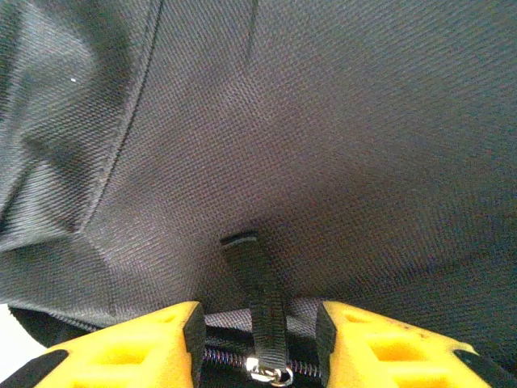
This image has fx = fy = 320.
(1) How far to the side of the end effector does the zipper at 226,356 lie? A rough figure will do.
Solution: 1 cm left.
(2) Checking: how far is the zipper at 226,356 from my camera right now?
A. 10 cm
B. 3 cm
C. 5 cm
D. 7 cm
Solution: A. 10 cm
